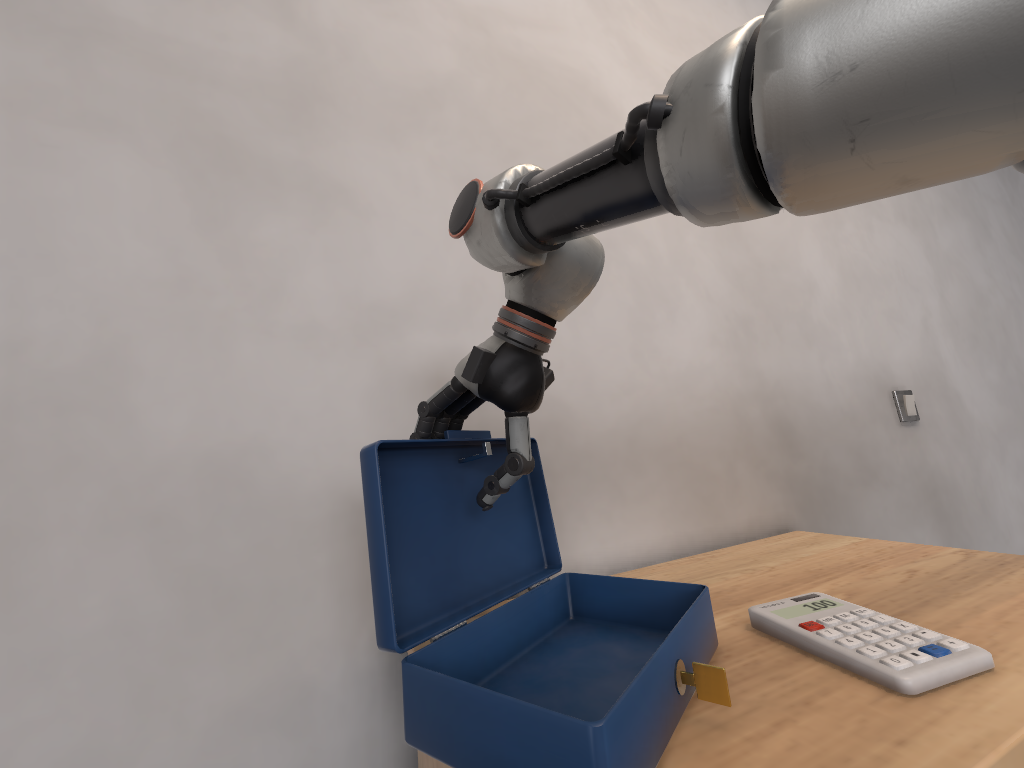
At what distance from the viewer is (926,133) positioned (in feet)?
0.412

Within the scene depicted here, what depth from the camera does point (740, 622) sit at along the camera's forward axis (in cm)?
44.0

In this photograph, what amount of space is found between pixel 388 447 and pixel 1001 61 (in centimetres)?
39.9

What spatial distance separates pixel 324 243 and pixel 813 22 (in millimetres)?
615

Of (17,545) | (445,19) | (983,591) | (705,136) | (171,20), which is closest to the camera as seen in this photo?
(705,136)

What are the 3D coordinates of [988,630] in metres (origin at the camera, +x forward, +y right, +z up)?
(0.373, 0.438, -0.227)

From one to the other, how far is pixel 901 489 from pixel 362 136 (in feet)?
4.746

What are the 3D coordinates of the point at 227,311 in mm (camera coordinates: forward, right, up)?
(538, -378, 96)

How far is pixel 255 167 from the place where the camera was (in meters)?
0.591

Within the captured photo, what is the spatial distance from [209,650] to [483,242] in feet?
1.771

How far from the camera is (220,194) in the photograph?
22.26 inches

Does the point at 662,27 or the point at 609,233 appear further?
the point at 662,27

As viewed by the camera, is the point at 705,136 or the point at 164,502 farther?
the point at 164,502

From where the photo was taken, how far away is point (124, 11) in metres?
0.570

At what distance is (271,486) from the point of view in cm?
51.4

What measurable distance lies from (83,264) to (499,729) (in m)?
0.668

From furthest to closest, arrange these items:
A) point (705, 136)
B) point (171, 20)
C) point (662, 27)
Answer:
point (662, 27) → point (171, 20) → point (705, 136)

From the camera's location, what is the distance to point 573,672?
1.198 feet

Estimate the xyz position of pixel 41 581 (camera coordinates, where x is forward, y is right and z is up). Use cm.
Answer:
(42.0, -48.7, -20.5)

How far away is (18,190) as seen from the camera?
48.2 centimetres

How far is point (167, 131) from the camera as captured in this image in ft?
1.828

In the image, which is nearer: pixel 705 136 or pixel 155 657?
pixel 705 136

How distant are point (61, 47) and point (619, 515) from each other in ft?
3.398
